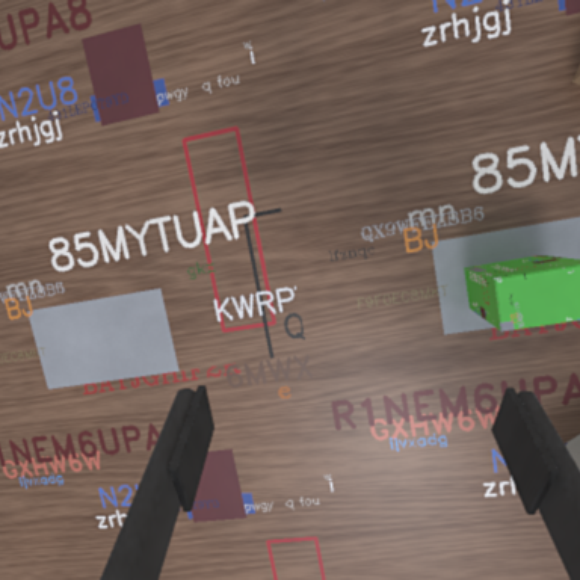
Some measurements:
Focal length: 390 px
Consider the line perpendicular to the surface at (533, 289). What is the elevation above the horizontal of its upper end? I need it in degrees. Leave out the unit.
90
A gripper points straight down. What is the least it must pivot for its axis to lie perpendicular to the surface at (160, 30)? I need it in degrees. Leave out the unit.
0
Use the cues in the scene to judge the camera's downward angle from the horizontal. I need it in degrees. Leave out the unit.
76
